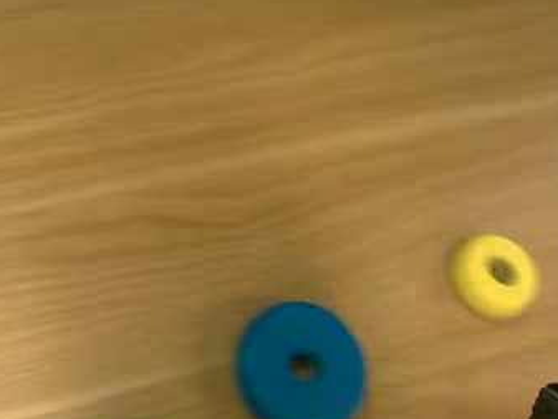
<question>Is distance camera to the surface at x=25, y=138 smaller than 20 cm? Yes or no?</question>
<answer>No.</answer>
<question>distance camera the surface at x=358, y=287
Reply in plain English.</question>
<answer>37 cm.</answer>
<question>How far back from the lens is the surface at x=524, y=187? Reply in plain English.</question>
<answer>Its depth is about 44 cm.</answer>
<question>Can you tell how far the surface at x=550, y=264 is from the camera? Reply in plain English.</question>
<answer>42 cm or so.</answer>
<question>Now find how far the surface at x=524, y=187 is from the surface at x=192, y=164. Reply in plain English.</question>
<answer>About 22 cm, straight-line.</answer>
<question>Where along the depth axis is the surface at x=394, y=284, counting from the camera? Reply in plain English.</question>
<answer>It's roughly 38 cm from the lens.</answer>
